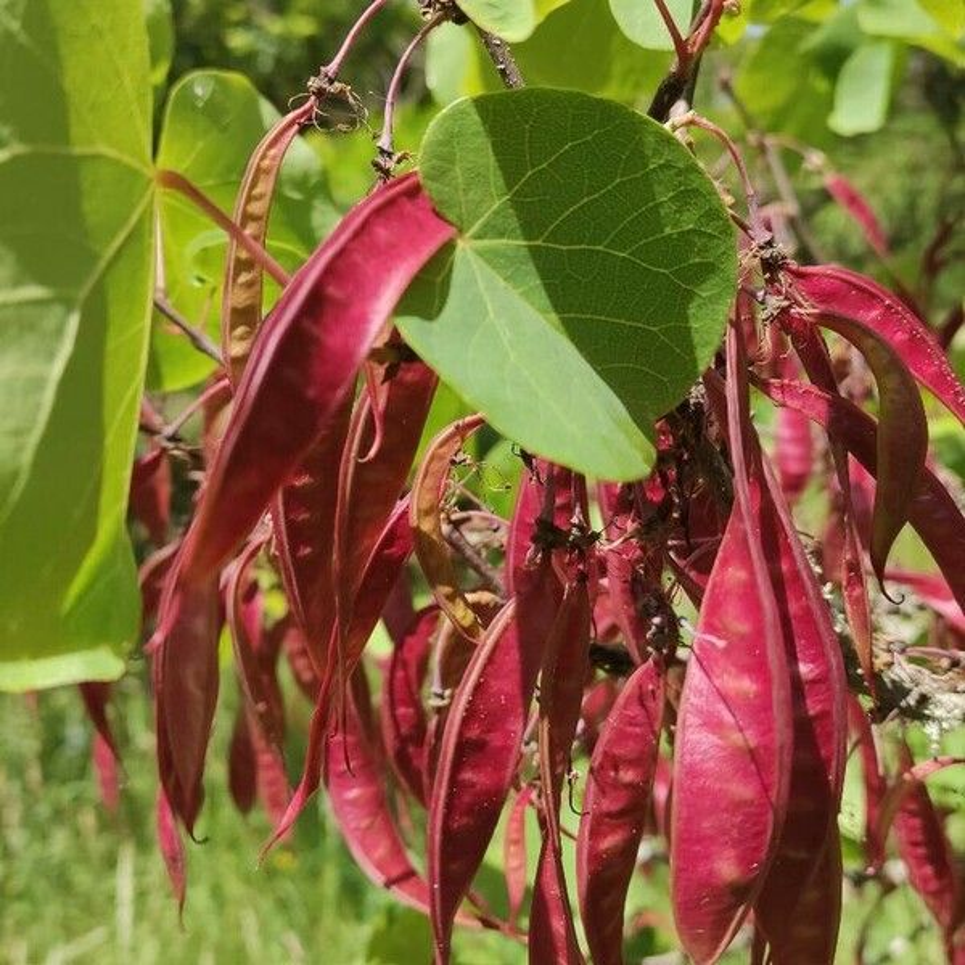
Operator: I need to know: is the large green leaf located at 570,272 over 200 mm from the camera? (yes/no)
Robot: yes
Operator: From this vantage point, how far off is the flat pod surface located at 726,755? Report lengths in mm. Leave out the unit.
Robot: 344
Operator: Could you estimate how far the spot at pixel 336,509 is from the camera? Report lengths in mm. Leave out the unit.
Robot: 369
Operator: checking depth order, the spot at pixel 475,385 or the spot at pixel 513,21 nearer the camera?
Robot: spot at pixel 475,385
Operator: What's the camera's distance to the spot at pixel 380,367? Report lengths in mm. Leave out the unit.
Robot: 371
